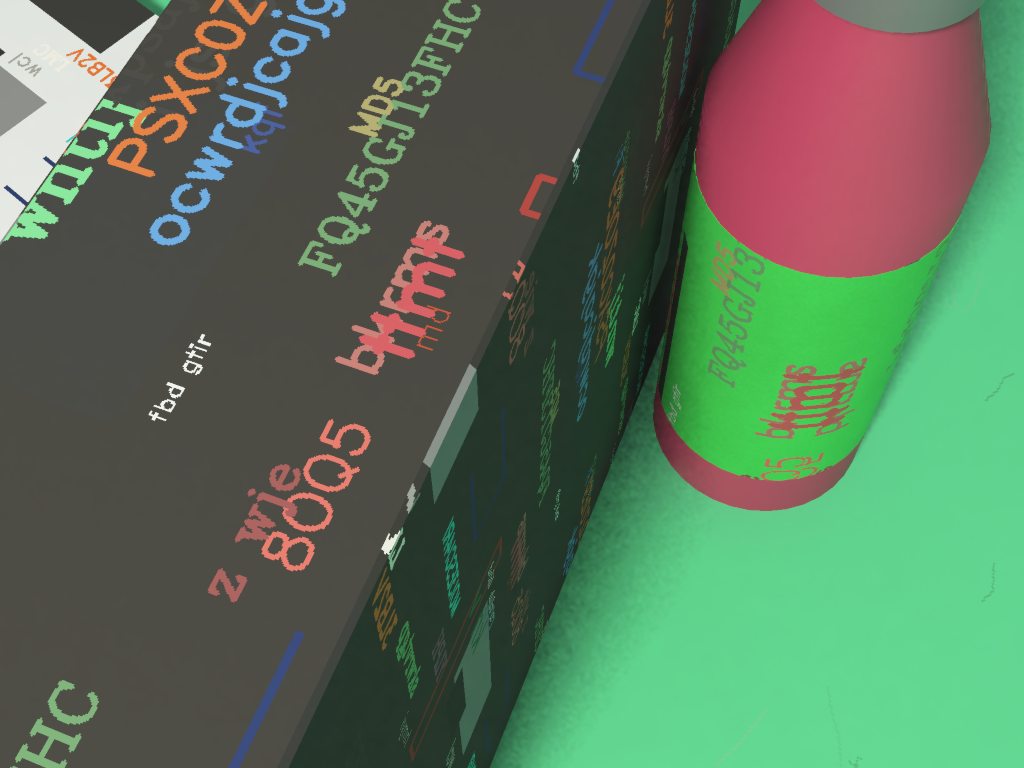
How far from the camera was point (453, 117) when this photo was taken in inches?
6.92

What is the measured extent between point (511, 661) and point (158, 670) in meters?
0.132

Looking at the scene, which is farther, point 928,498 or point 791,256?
point 928,498

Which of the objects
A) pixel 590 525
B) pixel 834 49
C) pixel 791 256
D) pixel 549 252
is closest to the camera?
pixel 549 252

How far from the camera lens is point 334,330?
0.525ft

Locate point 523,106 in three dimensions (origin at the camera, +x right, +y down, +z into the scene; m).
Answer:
(0.001, -0.034, 0.177)

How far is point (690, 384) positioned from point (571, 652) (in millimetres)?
61

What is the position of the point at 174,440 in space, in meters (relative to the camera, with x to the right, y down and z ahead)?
(-0.036, 0.006, 0.153)

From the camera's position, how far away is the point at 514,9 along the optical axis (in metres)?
0.185

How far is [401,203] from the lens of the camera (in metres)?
0.169

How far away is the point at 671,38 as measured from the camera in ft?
0.696

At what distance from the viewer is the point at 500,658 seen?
0.821ft

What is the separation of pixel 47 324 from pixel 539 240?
0.057 m

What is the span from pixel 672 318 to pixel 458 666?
0.102 metres

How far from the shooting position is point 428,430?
15.4 centimetres

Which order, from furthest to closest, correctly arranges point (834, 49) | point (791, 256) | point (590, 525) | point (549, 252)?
point (590, 525) > point (791, 256) > point (834, 49) > point (549, 252)

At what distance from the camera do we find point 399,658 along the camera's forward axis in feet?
0.553

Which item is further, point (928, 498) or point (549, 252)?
point (928, 498)

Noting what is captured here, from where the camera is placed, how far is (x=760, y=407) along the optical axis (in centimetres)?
27.8

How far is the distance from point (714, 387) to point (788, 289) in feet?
0.137

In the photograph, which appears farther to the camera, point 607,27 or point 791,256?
point 791,256

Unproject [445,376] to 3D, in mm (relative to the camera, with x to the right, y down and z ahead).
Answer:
(-7, -1, 157)

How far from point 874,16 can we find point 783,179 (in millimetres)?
32
